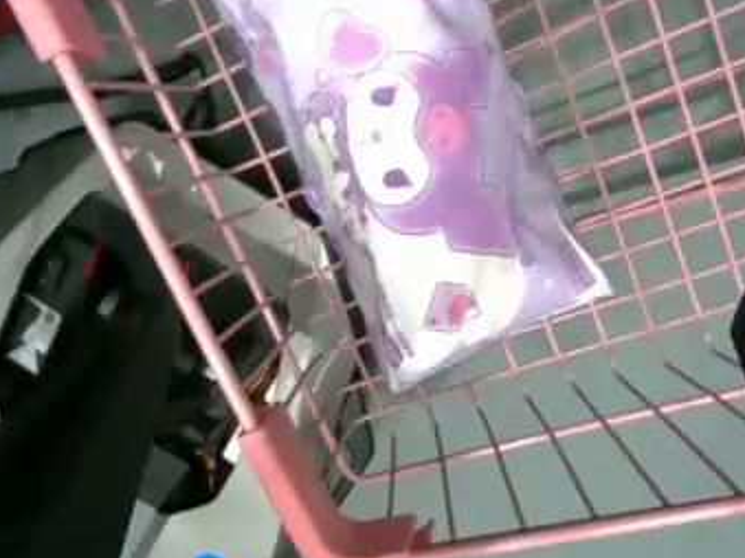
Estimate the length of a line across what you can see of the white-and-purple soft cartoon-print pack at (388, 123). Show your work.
True span ≈ 8.3 cm
Endpoints: (301, 164), (504, 70)
Span in the image = √((504 − 301)² + (164 − 70)²) = 224 px
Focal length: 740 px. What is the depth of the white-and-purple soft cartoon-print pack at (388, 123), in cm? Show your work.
Depth = focal length × true span / span in the image = 740 × 8.3 / 224 = 27.4 cm
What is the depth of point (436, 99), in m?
0.256
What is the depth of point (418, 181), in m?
0.256
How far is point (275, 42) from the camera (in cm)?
27.6
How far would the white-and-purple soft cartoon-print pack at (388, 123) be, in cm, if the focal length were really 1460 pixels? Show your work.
Depth = focal length × true span / span in the image = 1460 × 8.3 / 224 = 54.1 cm
